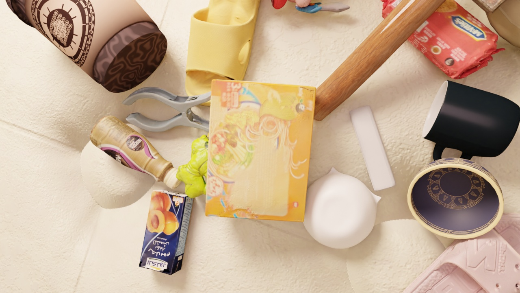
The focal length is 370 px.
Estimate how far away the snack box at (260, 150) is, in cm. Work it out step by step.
Endpoints: (258, 82), (258, 219)
Actual span ≈ 20.3 cm
Span in pixels = 219 - 82 = 137 px
Depth = focal length × actual span / span in pixels = 370 × 20.3 / 137 = 54.8 cm
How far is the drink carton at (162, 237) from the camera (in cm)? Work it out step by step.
Endpoints: (172, 191), (158, 271)
Actual span ≈ 13.4 cm
Span in pixels = √((172 - 158)² + (271 - 191)²) = 81 px
Depth = focal length × actual span / span in pixels = 370 × 13.4 / 81 = 61.2 cm
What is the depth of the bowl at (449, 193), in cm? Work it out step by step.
Endpoints: (407, 198), (503, 198)
Actual span ≈ 13.2 cm
Span in pixels = 503 - 407 = 96 px
Depth = focal length × actual span / span in pixels = 370 × 13.2 / 96 = 50.9 cm
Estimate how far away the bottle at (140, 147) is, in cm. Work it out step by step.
Endpoints: (95, 124), (181, 182)
Actual span ≈ 17.5 cm
Span in pixels = √((181 - 95)² + (182 - 124)²) = 104 px
Depth = focal length × actual span / span in pixels = 370 × 17.5 / 104 = 62.3 cm
